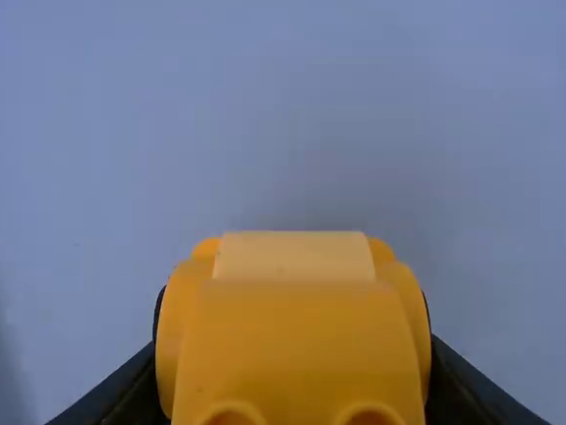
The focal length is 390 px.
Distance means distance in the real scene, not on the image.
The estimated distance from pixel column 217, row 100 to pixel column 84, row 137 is 5.0 centimetres.
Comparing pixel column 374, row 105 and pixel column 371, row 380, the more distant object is pixel column 374, row 105.
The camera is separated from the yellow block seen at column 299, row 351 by 6.6 centimetres.
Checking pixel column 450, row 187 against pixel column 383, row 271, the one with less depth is pixel column 383, row 271.
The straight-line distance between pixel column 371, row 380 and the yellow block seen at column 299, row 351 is 1.3 centimetres.
